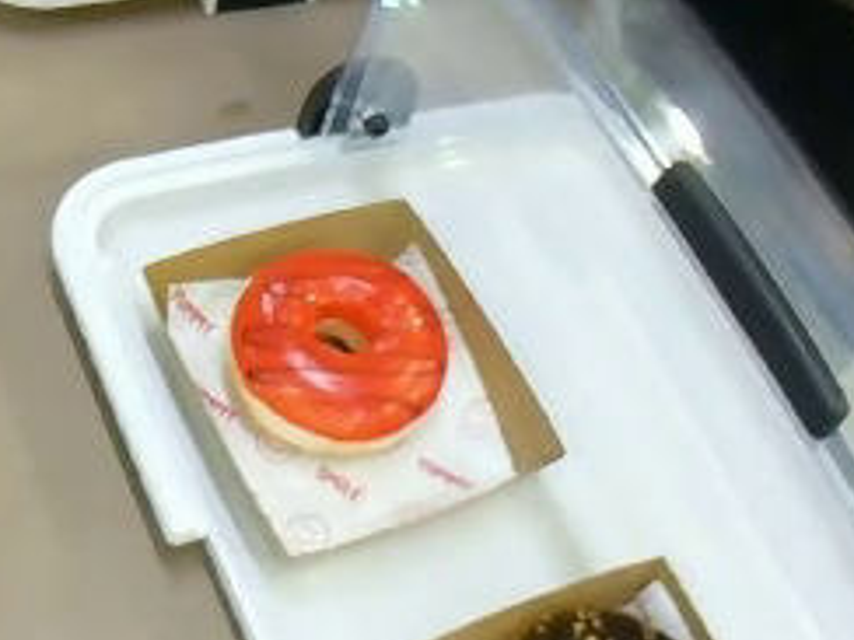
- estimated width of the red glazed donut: 89 mm.
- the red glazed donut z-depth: 512 mm.
